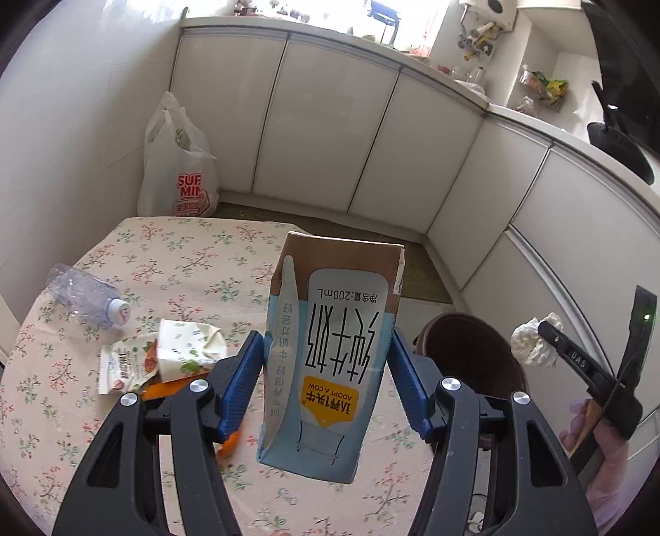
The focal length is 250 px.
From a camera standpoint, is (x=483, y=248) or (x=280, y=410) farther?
(x=483, y=248)

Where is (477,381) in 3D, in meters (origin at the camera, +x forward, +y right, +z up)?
(0.442, 0.329, -0.235)

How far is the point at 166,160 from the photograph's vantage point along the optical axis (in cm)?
61.7

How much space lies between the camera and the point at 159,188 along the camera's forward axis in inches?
25.96

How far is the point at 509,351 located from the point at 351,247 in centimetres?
48.4

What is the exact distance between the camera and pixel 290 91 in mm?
700

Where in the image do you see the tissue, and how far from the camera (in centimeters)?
(532, 342), 21.1 centimeters

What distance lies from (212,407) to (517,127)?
3.379ft

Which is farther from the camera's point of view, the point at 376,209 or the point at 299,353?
the point at 376,209

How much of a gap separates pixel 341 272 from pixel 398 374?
4.8 cm

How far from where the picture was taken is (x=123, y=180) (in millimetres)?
566

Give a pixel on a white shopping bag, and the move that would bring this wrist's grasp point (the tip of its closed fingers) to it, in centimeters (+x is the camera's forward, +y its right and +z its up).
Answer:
(177, 164), offset (51.4, -45.8, 37.2)

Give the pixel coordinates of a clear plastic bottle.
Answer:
(86, 297)

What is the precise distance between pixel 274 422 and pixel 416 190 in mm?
1060

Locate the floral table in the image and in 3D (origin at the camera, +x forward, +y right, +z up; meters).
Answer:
[181,264], at (0.368, -0.235, 0.014)

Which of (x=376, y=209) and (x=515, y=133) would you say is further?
(x=376, y=209)

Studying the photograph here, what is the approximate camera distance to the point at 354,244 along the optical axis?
0.099 metres

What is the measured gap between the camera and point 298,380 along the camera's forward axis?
4.05 inches

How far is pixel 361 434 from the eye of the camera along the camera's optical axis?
0.091 metres

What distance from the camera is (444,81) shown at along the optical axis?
2.148 ft

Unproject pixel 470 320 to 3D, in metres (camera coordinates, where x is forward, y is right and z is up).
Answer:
(0.426, 0.279, -0.093)
